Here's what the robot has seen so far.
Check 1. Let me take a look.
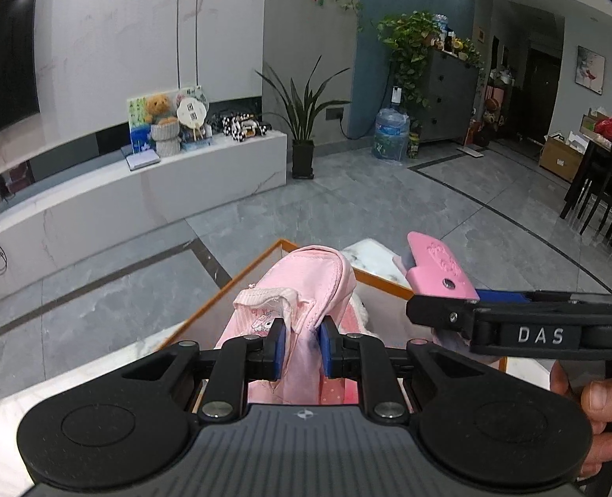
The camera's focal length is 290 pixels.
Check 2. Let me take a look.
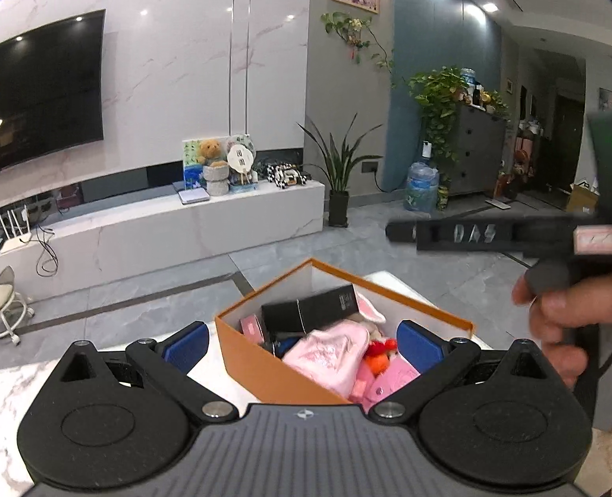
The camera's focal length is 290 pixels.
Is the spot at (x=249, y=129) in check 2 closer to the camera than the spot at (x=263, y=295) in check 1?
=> No.
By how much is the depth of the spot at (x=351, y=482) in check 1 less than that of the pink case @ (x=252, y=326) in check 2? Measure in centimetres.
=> 34.6 cm.
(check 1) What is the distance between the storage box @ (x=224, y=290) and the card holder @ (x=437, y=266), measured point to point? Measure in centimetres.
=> 20.5 cm.
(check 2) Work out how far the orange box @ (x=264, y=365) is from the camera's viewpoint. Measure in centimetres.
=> 32.4 cm.
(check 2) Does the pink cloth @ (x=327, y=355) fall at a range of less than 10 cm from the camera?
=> No.
